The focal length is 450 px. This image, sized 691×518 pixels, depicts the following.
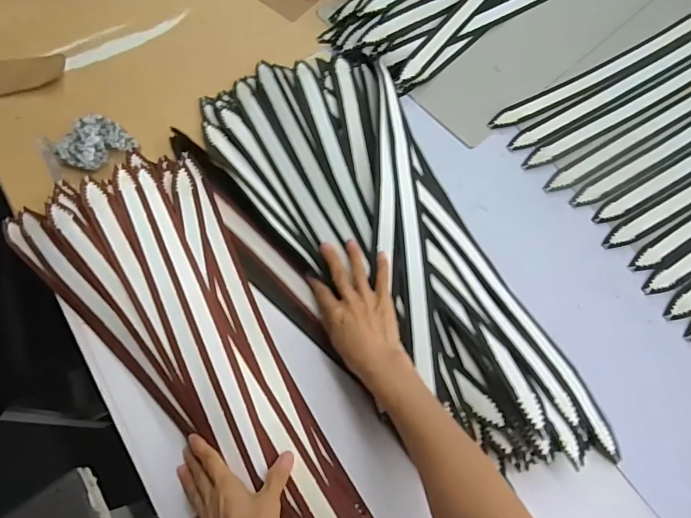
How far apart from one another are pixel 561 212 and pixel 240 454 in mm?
547

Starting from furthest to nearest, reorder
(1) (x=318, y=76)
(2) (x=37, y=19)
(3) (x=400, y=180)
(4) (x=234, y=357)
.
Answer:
(2) (x=37, y=19)
(1) (x=318, y=76)
(3) (x=400, y=180)
(4) (x=234, y=357)

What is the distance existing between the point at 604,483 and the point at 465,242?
0.326 meters

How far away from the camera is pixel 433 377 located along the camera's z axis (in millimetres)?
492

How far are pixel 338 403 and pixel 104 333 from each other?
298 millimetres

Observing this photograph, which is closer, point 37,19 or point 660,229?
point 660,229

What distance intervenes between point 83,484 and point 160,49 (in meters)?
0.658

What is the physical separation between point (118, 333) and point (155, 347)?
0.190 feet

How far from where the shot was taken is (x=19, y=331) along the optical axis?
0.741 metres

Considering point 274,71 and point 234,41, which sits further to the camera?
point 234,41

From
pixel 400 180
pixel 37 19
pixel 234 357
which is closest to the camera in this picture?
pixel 234 357

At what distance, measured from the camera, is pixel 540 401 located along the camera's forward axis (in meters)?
0.489

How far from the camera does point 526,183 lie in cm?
67.7

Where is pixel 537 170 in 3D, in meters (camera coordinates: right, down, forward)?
(0.296, -0.136, 0.685)

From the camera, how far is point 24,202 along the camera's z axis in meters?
0.602

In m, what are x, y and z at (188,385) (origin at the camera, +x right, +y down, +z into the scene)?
(-0.174, 0.140, 0.491)

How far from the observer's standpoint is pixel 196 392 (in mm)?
487

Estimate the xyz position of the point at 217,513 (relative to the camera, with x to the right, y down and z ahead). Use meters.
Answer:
(-0.115, 0.230, 0.401)

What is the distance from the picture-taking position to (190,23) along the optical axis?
765 millimetres

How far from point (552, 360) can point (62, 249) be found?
61.9 cm

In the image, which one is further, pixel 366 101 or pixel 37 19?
pixel 37 19

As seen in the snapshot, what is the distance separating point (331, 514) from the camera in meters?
0.446

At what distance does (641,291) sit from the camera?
2.015ft
